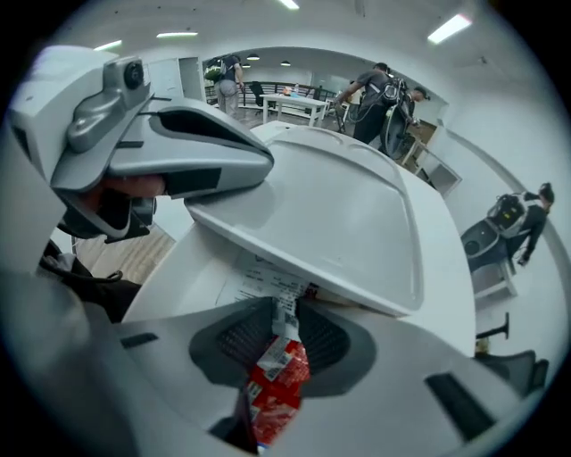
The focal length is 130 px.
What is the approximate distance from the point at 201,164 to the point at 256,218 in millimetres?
46

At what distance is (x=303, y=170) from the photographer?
12.7 centimetres

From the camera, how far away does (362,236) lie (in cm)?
8.9

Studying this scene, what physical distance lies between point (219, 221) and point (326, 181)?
0.099 m

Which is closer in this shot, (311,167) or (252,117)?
(311,167)

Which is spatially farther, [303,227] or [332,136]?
[332,136]

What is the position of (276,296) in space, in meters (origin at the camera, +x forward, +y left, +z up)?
(0.110, 0.009, -0.059)

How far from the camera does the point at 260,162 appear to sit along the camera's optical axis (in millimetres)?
87

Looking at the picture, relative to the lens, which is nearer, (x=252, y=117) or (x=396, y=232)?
(x=396, y=232)

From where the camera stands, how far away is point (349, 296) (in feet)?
0.230

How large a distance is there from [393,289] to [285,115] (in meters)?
4.553

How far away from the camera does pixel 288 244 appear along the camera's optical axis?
0.079 meters

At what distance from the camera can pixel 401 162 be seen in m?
2.562

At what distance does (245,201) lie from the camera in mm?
95

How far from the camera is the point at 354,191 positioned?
0.118 meters

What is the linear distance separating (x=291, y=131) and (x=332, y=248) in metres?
0.200

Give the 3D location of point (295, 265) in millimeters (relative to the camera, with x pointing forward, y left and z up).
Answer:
(66, -4, -18)

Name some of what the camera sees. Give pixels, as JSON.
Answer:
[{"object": "small red packet", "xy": [272, 386]}]
